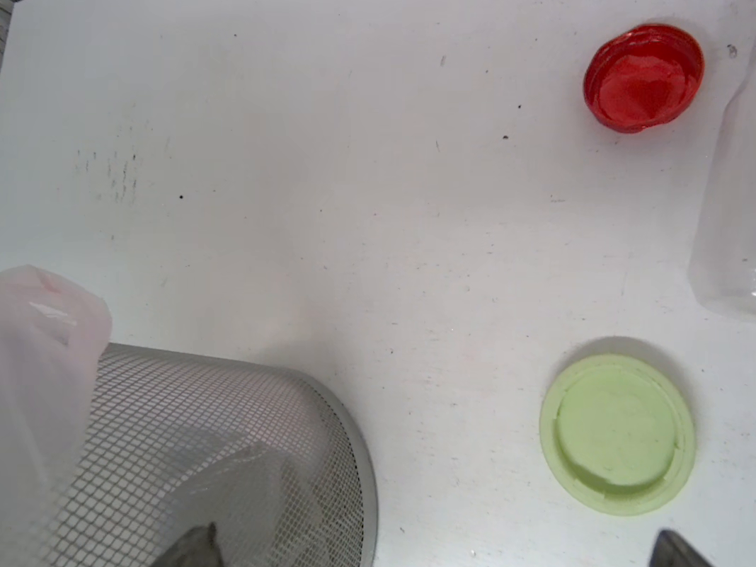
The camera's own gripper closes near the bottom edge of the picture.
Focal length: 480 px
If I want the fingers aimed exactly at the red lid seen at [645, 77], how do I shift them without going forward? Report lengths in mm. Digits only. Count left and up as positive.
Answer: -129, 64
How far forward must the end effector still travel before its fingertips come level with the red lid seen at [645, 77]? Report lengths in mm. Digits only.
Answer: 251
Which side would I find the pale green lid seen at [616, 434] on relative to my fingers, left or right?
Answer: right
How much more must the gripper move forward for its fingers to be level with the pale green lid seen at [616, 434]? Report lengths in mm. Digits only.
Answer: 140
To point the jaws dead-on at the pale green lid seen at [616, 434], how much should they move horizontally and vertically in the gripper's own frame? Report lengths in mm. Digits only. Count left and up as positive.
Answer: -102, -98
